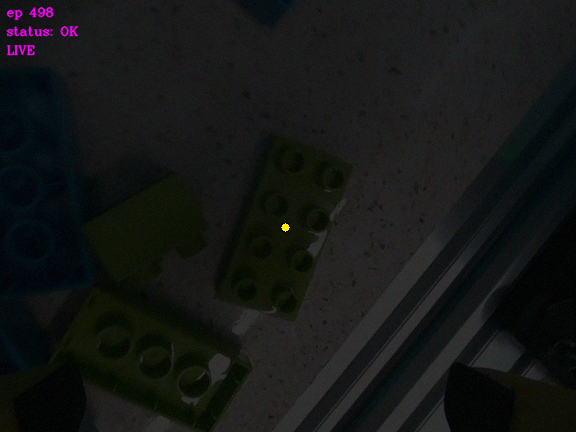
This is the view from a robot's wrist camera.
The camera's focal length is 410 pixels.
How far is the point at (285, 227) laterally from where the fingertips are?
right by 0.7 centimetres
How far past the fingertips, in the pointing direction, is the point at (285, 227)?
6.7 centimetres
